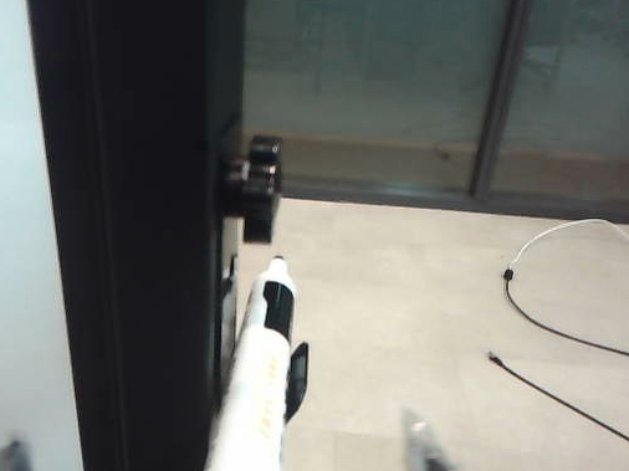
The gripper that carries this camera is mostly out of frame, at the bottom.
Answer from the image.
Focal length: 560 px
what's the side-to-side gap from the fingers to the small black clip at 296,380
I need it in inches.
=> 0.6 inches right
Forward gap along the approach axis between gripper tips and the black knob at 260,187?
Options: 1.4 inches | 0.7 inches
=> 1.4 inches
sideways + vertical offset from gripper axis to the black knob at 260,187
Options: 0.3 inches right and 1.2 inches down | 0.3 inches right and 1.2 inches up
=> 0.3 inches right and 1.2 inches up
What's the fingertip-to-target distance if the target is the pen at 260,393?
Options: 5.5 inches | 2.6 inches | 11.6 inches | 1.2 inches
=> 1.2 inches
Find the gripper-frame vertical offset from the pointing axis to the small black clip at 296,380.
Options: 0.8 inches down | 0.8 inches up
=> 0.8 inches down
